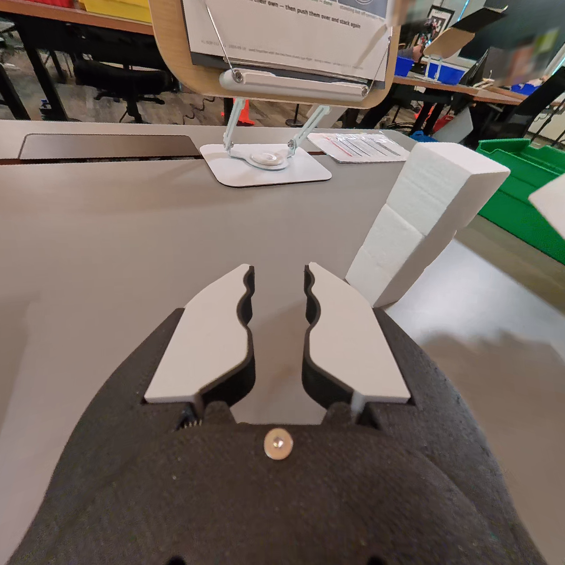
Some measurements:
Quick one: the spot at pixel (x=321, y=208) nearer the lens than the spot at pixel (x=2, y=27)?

yes

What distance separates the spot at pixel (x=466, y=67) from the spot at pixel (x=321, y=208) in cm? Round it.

697 centimetres or so.

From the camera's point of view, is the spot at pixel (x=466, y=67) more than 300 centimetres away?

yes

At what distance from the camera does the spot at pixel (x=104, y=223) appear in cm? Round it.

Approximately 28 centimetres.

